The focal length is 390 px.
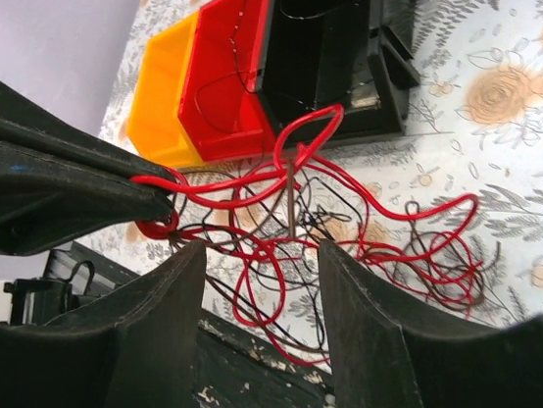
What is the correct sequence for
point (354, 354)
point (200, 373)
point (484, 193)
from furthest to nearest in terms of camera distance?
point (200, 373) > point (484, 193) > point (354, 354)

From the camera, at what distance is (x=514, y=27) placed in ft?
0.93

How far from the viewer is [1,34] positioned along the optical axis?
0.69 m

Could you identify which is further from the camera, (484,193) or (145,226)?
(484,193)

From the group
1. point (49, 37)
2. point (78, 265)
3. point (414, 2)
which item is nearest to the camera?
point (414, 2)

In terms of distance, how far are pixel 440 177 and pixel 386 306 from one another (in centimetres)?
23.8

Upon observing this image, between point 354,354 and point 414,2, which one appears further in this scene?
point 414,2

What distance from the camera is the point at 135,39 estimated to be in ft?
2.54

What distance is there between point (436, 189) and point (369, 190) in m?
0.06

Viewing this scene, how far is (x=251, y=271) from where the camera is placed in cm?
40.3

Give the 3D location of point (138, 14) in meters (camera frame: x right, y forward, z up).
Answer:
(-0.282, 0.802, 0.402)

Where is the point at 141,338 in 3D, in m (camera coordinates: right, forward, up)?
(-0.025, 0.073, -0.026)

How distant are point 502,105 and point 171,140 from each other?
412mm

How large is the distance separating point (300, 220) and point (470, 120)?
6.58 inches

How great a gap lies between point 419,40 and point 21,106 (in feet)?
1.03

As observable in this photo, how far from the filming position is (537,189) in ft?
0.82

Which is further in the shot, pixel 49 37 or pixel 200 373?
pixel 49 37

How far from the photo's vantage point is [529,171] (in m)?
0.25

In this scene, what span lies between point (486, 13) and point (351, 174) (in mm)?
163

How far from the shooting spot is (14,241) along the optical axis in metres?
0.16

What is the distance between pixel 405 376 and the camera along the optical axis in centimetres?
5.8

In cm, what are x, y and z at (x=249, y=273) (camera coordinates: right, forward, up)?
(-2.3, 40.4, -7.2)

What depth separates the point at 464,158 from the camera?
0.28 meters
